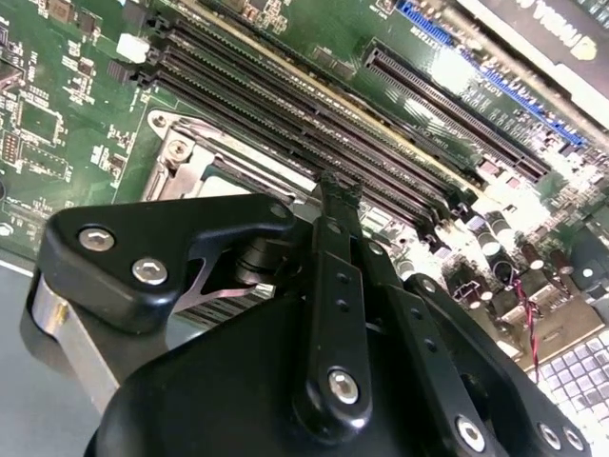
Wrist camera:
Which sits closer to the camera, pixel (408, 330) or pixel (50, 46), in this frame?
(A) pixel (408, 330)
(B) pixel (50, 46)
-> A
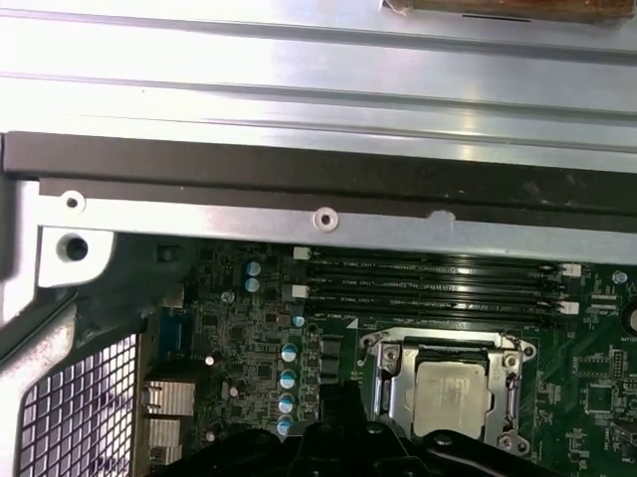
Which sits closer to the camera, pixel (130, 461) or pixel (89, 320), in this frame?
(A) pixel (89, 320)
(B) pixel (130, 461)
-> A
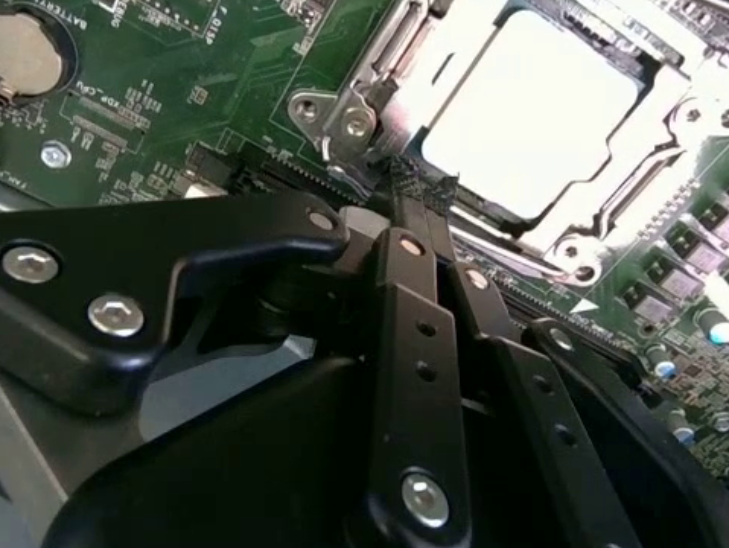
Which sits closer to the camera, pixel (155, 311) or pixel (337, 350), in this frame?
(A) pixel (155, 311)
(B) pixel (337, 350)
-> A
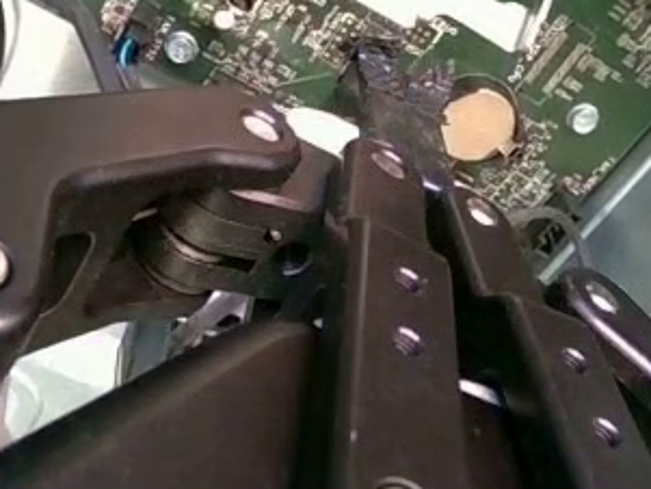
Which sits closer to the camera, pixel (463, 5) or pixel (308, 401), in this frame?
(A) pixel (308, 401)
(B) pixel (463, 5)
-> A
